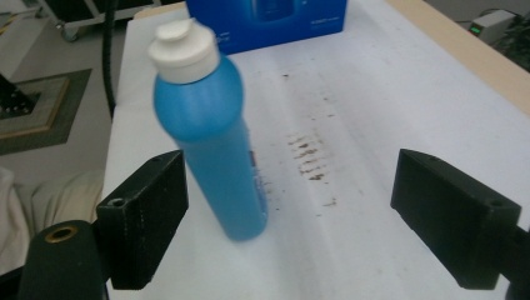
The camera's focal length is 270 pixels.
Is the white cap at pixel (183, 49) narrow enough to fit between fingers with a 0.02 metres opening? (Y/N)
N
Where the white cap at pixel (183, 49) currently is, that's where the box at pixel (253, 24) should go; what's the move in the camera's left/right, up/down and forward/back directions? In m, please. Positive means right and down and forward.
-0.019, 0.151, -0.302
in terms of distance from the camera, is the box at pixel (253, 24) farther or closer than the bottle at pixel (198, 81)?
farther
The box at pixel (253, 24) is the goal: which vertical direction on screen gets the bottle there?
up
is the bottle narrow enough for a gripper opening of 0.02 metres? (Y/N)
N
